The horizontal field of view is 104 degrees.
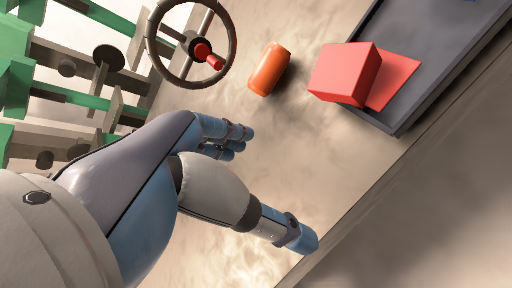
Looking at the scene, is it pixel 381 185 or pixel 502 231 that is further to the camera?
pixel 502 231

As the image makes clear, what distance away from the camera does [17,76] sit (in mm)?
1910

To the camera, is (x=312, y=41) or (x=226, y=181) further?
(x=312, y=41)

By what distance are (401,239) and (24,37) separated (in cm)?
401.7

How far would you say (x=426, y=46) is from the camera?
0.287m

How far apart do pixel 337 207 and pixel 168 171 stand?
358mm

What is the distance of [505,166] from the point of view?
785mm

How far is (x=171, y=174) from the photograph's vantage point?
0.073 m

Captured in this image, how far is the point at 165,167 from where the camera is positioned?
0.072 meters

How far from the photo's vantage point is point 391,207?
39.88 inches

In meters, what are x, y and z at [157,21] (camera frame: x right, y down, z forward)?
(-0.182, -0.227, 0.373)

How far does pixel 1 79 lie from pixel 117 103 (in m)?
0.834

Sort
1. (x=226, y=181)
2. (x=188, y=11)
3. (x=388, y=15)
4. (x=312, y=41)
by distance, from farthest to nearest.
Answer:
(x=188, y=11), (x=312, y=41), (x=388, y=15), (x=226, y=181)

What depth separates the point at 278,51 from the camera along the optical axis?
1.489 feet

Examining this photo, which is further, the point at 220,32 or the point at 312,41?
the point at 220,32

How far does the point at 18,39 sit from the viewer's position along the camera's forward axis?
7.613 feet

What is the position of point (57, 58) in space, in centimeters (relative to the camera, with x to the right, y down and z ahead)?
(-280.3, -120.7, 284.8)

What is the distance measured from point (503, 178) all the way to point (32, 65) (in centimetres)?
342.1

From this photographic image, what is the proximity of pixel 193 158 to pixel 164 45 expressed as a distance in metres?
2.671

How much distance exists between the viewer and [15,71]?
1884 millimetres

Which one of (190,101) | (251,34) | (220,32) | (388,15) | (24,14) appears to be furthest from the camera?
(24,14)

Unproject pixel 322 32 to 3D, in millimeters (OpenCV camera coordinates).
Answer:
(147, -247, 447)

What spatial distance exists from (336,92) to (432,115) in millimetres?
140
